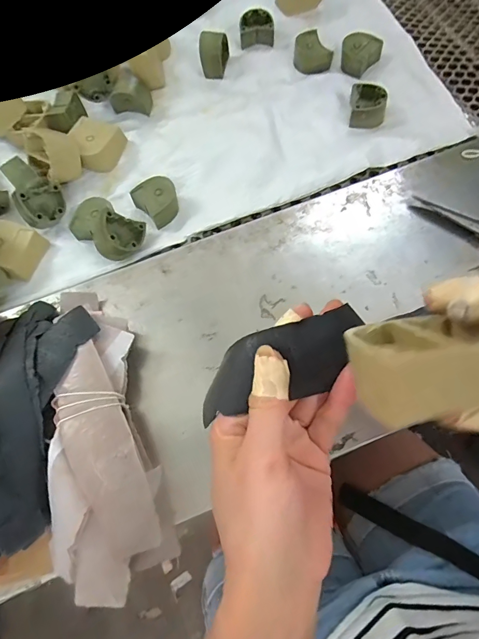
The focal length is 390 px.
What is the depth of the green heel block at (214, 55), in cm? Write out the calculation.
Opposite edges: (214, 31), (214, 79)
True span ≈ 6.0 cm
Span in the image = 79 − 31 = 48 px
Distance = focal length × true span / span in the image = 390 × 6.0 / 48 = 48.8 cm
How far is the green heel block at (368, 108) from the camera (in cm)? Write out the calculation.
Opposite edges: (368, 83), (368, 129)
True span ≈ 5.3 cm
Span in the image = 129 − 83 = 46 px
Distance = focal length × true span / span in the image = 390 × 5.3 / 46 = 44.9 cm
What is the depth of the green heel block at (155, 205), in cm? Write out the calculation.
Opposite edges: (141, 182), (171, 222)
True span ≈ 5.3 cm
Span in the image = √((171 − 141)² + (222 − 182)²) = 50 px
Distance = focal length × true span / span in the image = 390 × 5.3 / 50 = 41.3 cm
